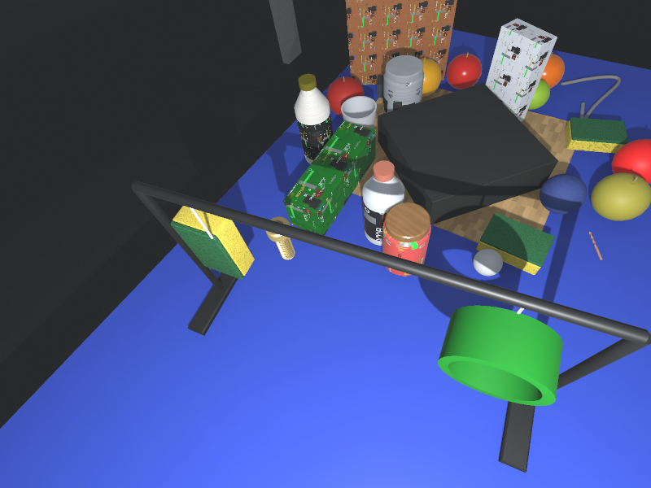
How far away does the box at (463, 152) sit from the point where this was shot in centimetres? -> about 64.4 cm
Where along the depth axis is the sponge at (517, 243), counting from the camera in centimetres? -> about 57.6 cm
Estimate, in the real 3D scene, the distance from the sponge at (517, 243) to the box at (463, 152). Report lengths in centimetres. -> about 18.2 cm
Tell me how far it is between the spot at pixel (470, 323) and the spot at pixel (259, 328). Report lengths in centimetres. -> about 36.4 cm
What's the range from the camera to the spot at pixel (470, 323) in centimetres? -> about 31.7 cm
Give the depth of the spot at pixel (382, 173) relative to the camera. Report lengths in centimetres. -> about 52.3 cm
